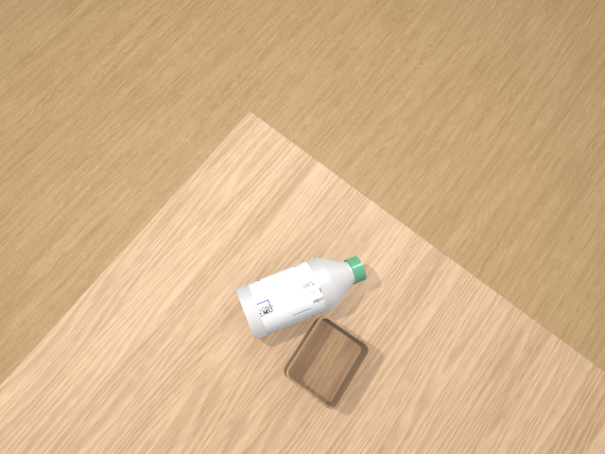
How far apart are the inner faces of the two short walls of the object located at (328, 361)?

3.0 in.

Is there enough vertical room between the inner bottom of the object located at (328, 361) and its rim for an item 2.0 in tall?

No.

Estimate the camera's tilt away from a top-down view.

16 deg.

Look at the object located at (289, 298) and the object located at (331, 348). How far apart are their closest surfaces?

0.2 in.

